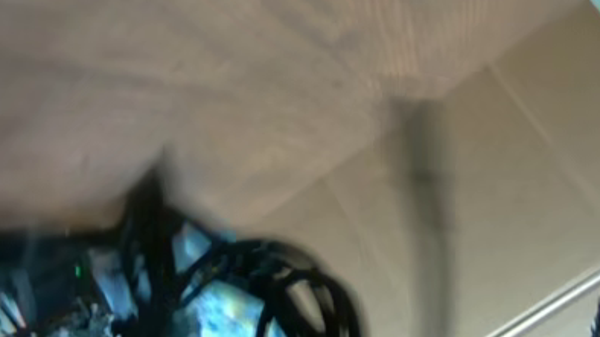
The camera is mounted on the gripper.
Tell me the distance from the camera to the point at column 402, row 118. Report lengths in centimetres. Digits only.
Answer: 89.0
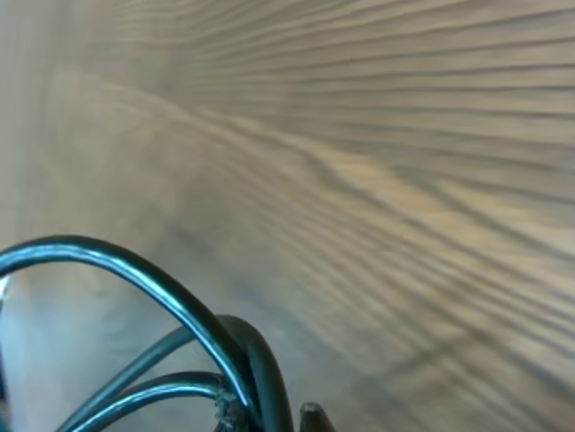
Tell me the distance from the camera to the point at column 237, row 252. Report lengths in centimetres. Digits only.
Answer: 27.7
